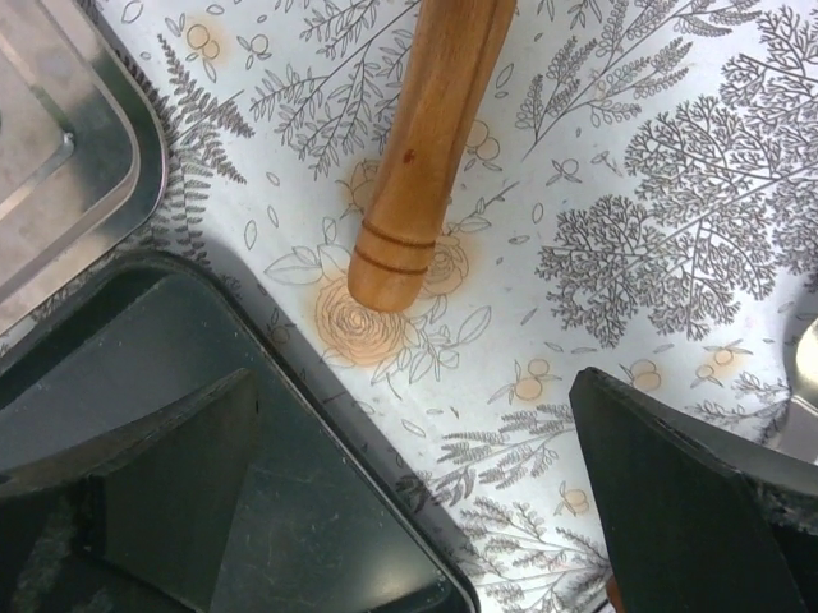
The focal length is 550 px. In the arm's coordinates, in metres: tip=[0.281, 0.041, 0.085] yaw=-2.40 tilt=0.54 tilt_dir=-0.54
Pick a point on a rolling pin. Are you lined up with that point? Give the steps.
Rolling pin: pixel (459, 35)
Going straight down, the gripper lands at: (452, 288)
Offset right in the picture ≈ 0.005 m
Offset up in the picture ≈ 0.090 m
Picture right, in the arm's axes = (cos(yaw), sin(yaw)) = (cos(-2.40), sin(-2.40)) = (-0.737, -0.675)
Picture up, in the arm's axes = (-sin(yaw), cos(yaw)) = (0.675, -0.737)
Move = offset right * picture right + offset up * picture up = 0.005 * (-0.737, -0.675) + 0.090 * (0.675, -0.737) = (0.057, -0.070) m
New position = tip + move = (0.281, 0.041) + (0.057, -0.070) = (0.338, -0.029) m
Length of the move = sqrt(0.057^2 + (-0.070)^2) = 0.090 m
Lined up (within 0.02 m)? 0.090 >= 0.02, so no
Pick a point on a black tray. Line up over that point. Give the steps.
Black tray: pixel (151, 332)
Going straight down, the gripper lands at: (452, 288)
Offset right in the picture ≈ -0.140 m
Offset up in the picture ≈ -0.027 m
Picture right, in the arm's axes = (cos(yaw), sin(yaw)) = (cos(-2.40), sin(-2.40)) = (-0.737, -0.675)
Picture up, in the arm's axes = (-sin(yaw), cos(yaw)) = (0.675, -0.737)
Move = offset right * picture right + offset up * picture up = -0.140 * (-0.737, -0.675) + (-0.027) * (0.675, -0.737) = (0.085, 0.114) m
New position = tip + move = (0.281, 0.041) + (0.085, 0.114) = (0.366, 0.155) m
Length of the move = sqrt(0.085^2 + 0.114^2) = 0.142 m
Already lined up (within 0.02 m)? 0.142 >= 0.02, so no
